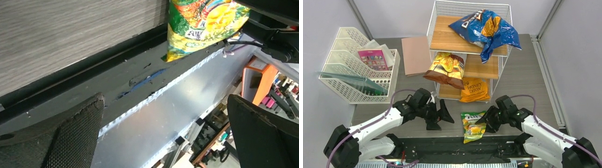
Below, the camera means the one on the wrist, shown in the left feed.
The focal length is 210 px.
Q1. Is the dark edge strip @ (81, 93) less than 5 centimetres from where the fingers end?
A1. no

